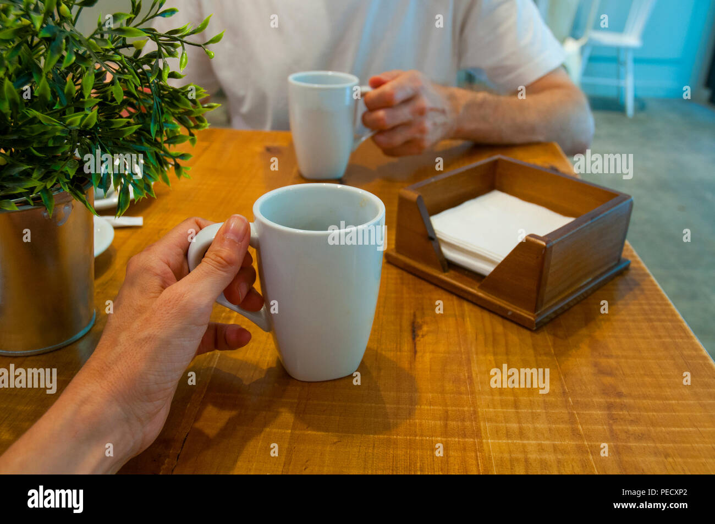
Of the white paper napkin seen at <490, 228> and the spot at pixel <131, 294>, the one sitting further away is the white paper napkin seen at <490, 228>.
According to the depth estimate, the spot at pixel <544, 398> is 61.0 centimetres from the camera.
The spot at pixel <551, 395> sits 61.3 centimetres from the camera.
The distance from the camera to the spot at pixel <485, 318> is 68.9 centimetres.
